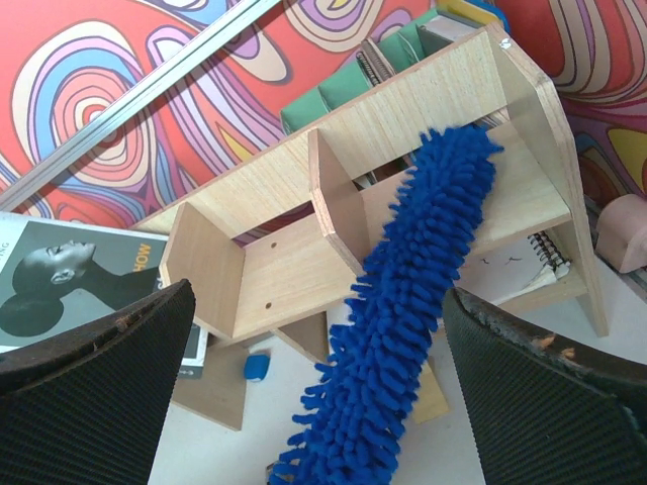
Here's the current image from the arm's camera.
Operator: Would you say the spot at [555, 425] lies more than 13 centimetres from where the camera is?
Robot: No.
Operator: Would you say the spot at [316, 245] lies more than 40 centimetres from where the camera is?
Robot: Yes.
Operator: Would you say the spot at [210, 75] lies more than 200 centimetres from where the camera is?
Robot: No.
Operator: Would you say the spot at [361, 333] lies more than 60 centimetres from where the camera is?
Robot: No.
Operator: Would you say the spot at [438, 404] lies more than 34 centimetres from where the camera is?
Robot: Yes.
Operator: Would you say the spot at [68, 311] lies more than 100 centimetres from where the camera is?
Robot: No.
